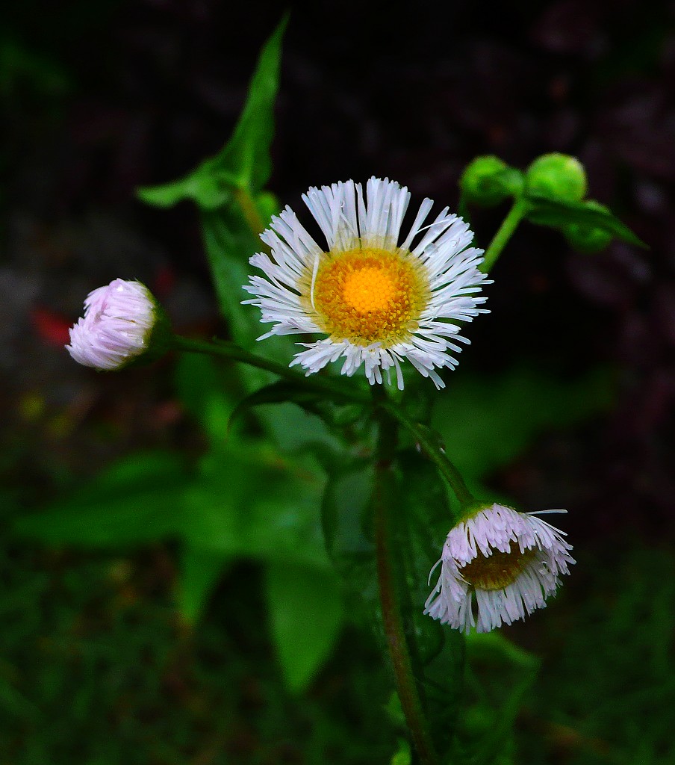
the green leaf at (237, 150) how wide
A rough figure will do.
=> 5mm
Estimate the yellow disc floret at (369, 294)'s real width, not how big it looks in the image. A rough figure will do.
=> 10mm
From the white daisy flower at (370, 283), how far is the flower stalk at (270, 367)? A rough figure will do.
=> 13mm
Would you say the white daisy flower at (370, 283) is wider than 45mm? Write 1 for yes and 0 for no.
=> 0
What's the camera depth reading for the yellow disc floret at (369, 294)? A rough figure will do.
=> 107mm
How far would I have to move to get from the yellow disc floret at (369, 294) to the green leaf at (237, 150) in a straight line? A rough figure will do.
=> 27mm
